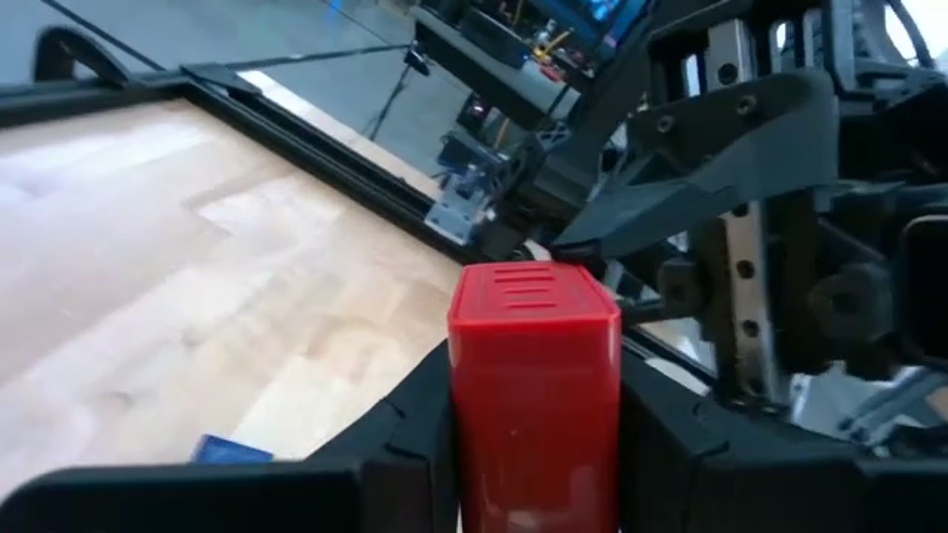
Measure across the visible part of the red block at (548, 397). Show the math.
Actual size ≈ 2.6 cm
Endpoints: (454, 397), (618, 397)
Size in the image = 618 − 454 = 164 px
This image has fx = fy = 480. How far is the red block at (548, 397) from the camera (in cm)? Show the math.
Depth = focal length × actual size / size in the image = 480 × 2.6 / 164 = 7.6 cm
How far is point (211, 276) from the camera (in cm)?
32.9
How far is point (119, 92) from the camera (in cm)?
40.6
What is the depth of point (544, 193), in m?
0.486
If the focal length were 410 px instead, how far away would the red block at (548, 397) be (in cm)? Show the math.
Depth = focal length × actual size / size in the image = 410 × 2.6 / 164 = 6.5 cm
